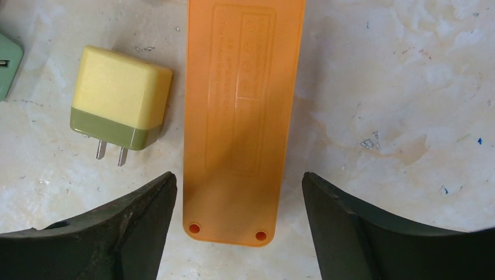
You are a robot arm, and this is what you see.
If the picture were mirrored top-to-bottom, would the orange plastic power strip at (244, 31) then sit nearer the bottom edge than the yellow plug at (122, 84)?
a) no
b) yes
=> b)
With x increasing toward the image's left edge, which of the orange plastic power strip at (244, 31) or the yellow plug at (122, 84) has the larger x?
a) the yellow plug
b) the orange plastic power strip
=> a)
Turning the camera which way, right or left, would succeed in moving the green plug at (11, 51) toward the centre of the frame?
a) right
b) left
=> b)
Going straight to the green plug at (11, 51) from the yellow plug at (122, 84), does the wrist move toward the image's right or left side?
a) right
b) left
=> b)
